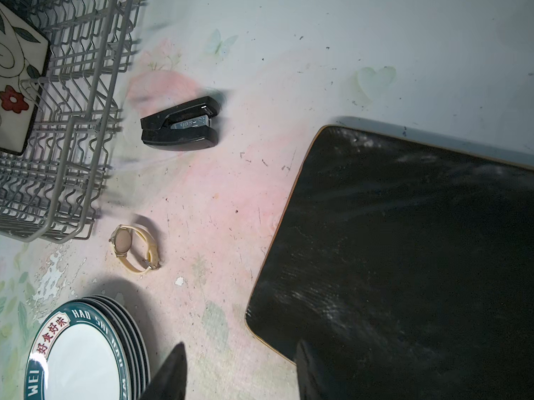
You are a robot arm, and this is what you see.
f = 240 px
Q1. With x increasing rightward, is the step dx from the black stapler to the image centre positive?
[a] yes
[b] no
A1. a

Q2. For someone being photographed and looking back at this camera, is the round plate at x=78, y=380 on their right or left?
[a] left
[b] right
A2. b

